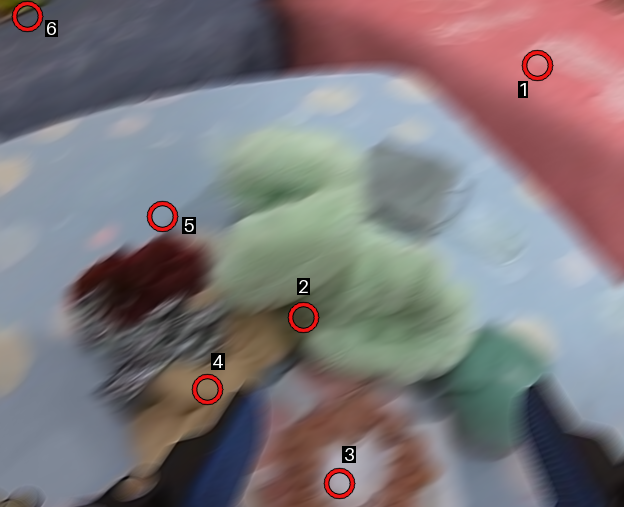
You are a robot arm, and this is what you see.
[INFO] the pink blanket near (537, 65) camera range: 46.4cm.
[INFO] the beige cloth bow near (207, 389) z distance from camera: 21.1cm.
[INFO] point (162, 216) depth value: 33.0cm.
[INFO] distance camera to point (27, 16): 67.9cm.
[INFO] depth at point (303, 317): 23.1cm.
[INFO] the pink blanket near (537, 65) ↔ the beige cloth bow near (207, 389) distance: 49.1cm.
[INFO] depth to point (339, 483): 20.4cm.
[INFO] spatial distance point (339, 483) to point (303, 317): 8.5cm.
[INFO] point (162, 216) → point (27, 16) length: 71.3cm.
